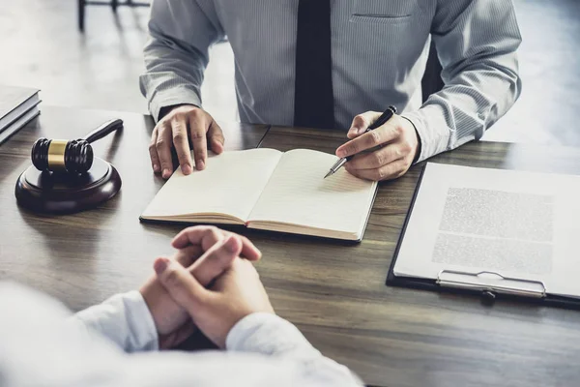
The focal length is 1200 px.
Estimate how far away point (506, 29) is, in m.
1.833
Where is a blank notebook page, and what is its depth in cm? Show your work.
Pixel: (217, 186)
Endpoints: (142, 215), (281, 154)
Apparent size = √((281 − 142)² + (215 − 154)²) = 152 px
True size ≈ 19.9 cm
Depth = focal length × true size / apparent size = 1200 × 19.9 / 152 = 157.1 cm
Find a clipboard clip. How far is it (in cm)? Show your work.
Pixel: (491, 283)
Endpoints: (437, 277), (545, 290)
Apparent size = √((545 − 437)² + (290 − 277)²) = 109 px
True size ≈ 12.3 cm
Depth = focal length × true size / apparent size = 1200 × 12.3 / 109 = 135.4 cm
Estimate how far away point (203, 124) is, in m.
1.720
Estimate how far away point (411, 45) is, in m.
1.934
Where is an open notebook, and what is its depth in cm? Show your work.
Pixel: (270, 193)
Endpoints: (159, 192), (372, 197)
Apparent size = √((372 − 159)² + (197 − 192)²) = 213 px
True size ≈ 27.4 cm
Depth = focal length × true size / apparent size = 1200 × 27.4 / 213 = 154.4 cm
